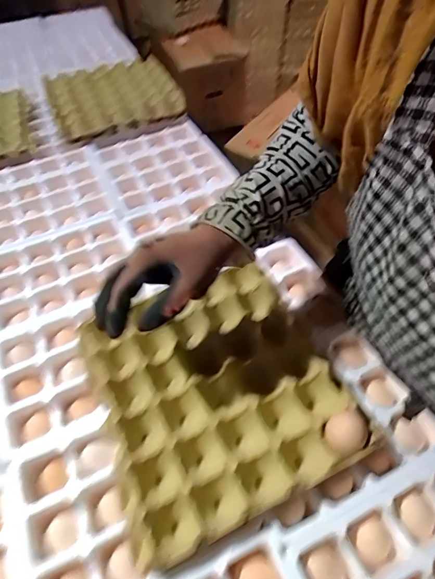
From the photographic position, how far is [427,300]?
25.5 centimetres

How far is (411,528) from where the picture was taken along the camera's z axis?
1.291 feet

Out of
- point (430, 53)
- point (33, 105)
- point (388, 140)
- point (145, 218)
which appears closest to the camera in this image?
point (430, 53)

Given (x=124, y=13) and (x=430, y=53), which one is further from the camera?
(x=124, y=13)

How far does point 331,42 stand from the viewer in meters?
0.28

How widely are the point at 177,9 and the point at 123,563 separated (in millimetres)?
2190

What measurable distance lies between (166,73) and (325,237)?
690mm

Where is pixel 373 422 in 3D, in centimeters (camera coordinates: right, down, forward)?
(18.7, 16.0, 44.0)

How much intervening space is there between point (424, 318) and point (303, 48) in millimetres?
2229

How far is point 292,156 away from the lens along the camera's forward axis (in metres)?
0.41

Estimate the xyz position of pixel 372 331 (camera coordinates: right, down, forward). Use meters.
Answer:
(0.197, 0.053, 0.466)

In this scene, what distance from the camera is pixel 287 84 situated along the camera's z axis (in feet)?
7.00

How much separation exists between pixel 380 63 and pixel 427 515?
43.9 centimetres

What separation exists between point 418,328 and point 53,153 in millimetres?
829

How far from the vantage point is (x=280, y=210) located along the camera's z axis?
0.40m

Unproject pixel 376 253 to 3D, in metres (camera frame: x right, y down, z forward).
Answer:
(0.126, -0.029, 0.290)

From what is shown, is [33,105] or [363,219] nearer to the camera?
[363,219]

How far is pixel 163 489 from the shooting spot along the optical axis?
1.313 feet

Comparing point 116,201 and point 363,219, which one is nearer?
point 363,219

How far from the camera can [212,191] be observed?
73.5 centimetres

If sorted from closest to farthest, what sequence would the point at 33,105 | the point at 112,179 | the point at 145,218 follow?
the point at 145,218 < the point at 112,179 < the point at 33,105

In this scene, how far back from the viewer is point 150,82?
0.96m

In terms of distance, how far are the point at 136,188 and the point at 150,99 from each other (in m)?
0.30
